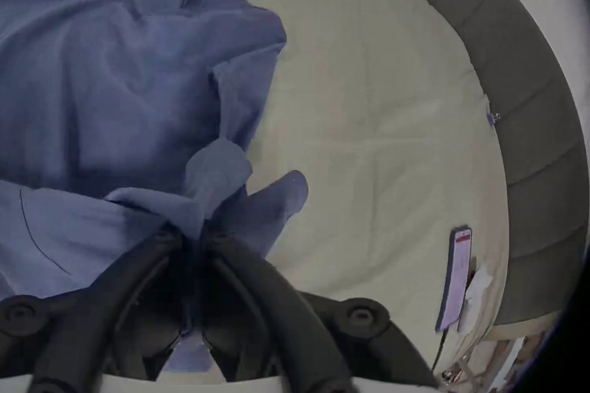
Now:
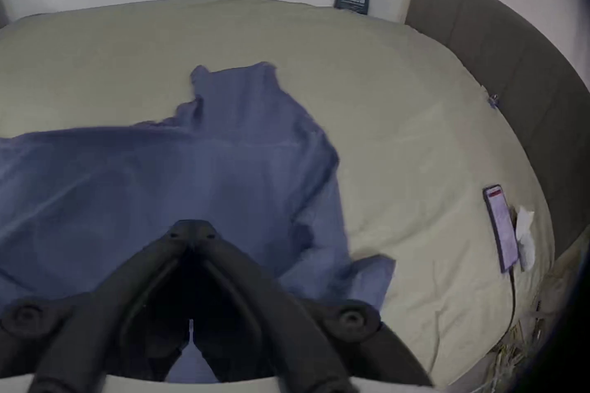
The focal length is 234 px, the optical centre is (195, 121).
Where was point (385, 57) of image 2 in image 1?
[383, 16]
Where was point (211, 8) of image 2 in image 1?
out of view
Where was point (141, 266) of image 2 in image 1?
on the gripper
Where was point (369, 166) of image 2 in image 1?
[313, 173]
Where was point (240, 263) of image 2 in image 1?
on the gripper
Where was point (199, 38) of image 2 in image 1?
out of view
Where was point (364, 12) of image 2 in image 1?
out of view
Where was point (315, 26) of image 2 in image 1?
out of view
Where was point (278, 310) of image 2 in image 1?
on the gripper
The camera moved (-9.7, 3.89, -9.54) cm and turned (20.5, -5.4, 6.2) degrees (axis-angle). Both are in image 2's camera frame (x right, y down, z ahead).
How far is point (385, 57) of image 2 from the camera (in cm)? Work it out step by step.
In image 1: (383, 16)
Lens distortion: too large to triangulate
Depth ≈ 45.3 cm
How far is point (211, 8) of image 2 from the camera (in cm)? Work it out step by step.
In image 1: out of view, so can't triangulate
Depth ≈ 73.1 cm
